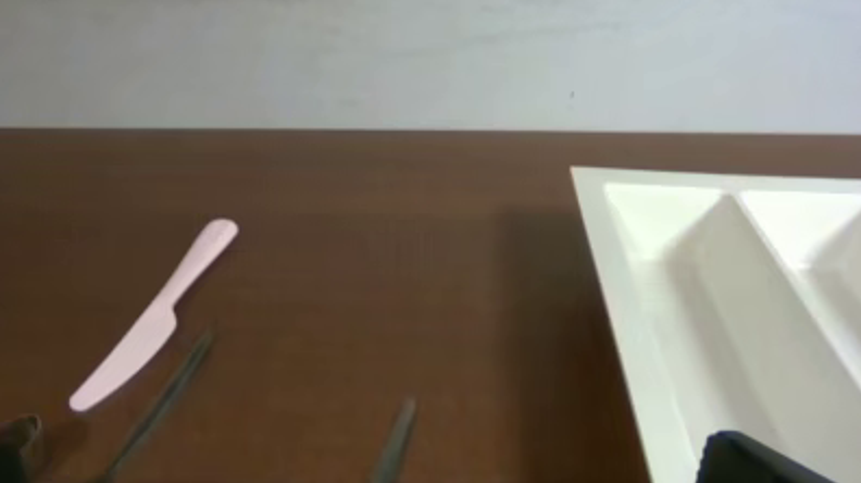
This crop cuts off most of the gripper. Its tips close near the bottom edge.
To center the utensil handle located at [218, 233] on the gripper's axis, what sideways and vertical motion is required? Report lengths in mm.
Shift 97 mm to the left and 135 mm down.

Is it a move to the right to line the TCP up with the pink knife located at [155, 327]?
nope

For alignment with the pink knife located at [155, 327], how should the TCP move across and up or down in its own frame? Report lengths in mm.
To line the gripper up with the pink knife located at [155, 327] in its own frame, it should move 115 mm to the left and 146 mm down.

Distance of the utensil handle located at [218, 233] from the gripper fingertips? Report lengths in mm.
377 mm away.

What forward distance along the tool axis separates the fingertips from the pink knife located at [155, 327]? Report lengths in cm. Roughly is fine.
Estimated 25 cm.

